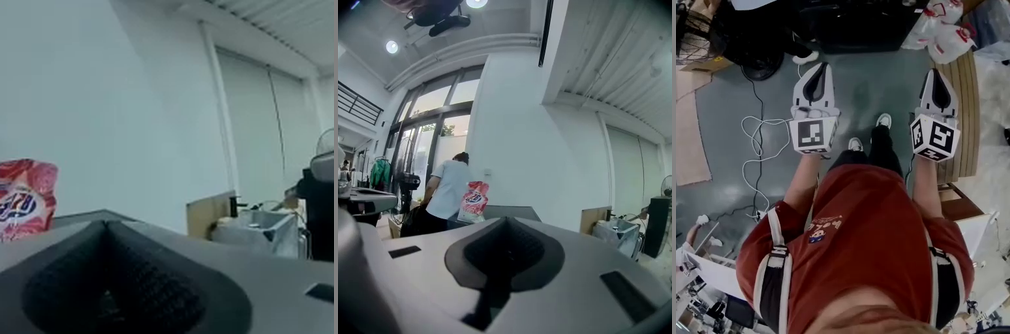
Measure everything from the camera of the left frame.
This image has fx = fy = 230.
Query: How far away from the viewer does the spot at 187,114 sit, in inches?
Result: 83.0 in from the camera.
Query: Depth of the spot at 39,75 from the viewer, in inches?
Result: The depth is 47.3 in.
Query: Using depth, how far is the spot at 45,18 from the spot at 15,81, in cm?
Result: Approximately 55.5 cm.
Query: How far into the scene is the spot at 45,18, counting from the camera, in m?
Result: 1.201 m from the camera.
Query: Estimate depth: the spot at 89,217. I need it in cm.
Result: I'd say 105.7 cm.
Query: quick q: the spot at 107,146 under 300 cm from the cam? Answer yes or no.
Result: Yes
